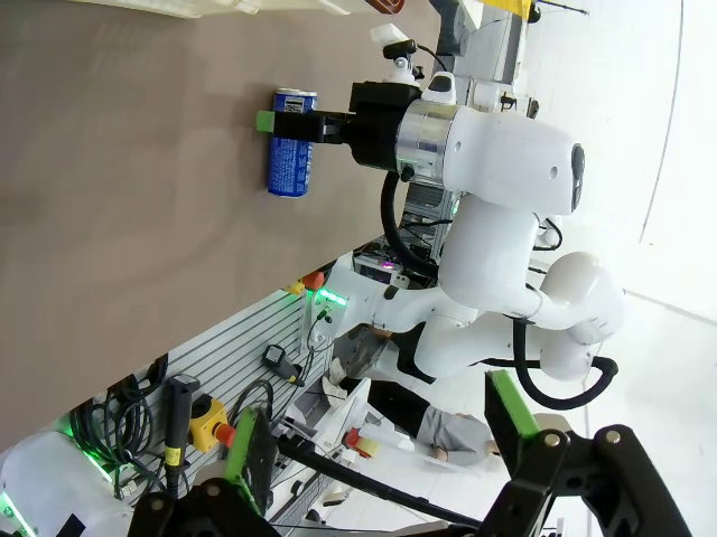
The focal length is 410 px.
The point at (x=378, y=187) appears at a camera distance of 880 mm.
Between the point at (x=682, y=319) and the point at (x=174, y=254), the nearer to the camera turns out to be the point at (x=174, y=254).
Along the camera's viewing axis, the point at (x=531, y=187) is 350 mm out.
